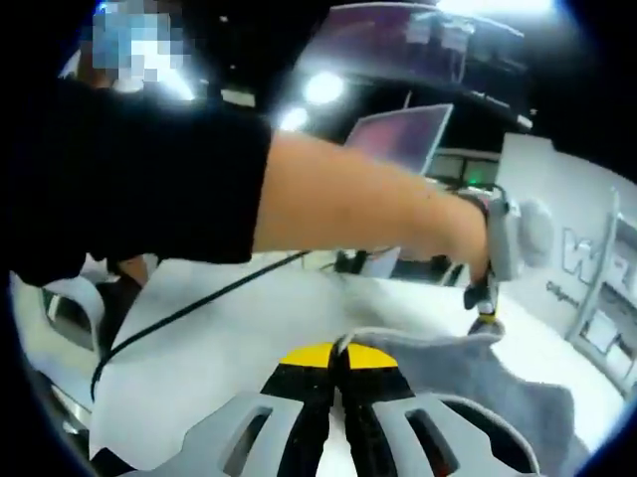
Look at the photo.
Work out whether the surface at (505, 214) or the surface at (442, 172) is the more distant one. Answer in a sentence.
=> Given the surface at (505, 214) and the surface at (442, 172), the farther one from the lens is the surface at (442, 172).
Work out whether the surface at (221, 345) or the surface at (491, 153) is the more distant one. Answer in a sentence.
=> Given the surface at (221, 345) and the surface at (491, 153), the farther one from the lens is the surface at (491, 153).
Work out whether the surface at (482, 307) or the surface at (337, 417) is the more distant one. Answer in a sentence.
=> Given the surface at (482, 307) and the surface at (337, 417), the farther one from the lens is the surface at (482, 307).
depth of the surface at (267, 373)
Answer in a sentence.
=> The surface at (267, 373) appears at a camera distance of 13.7 cm.
